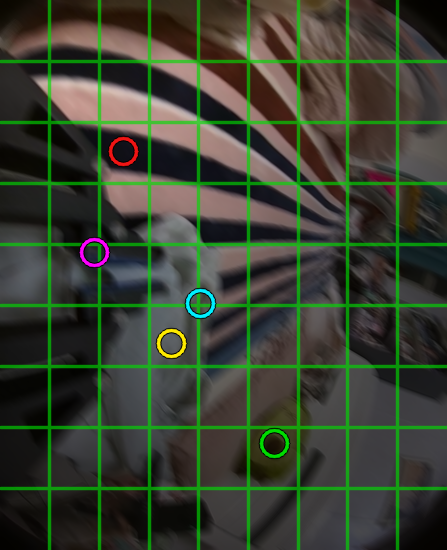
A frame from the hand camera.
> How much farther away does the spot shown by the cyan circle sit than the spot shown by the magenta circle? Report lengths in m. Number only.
0.18
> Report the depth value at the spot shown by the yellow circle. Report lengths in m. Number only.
0.24
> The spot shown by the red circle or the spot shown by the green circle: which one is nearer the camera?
spot shown by the red circle
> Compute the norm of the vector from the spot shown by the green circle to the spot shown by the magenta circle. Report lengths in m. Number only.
0.81
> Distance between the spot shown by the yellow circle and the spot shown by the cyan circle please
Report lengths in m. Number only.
0.06
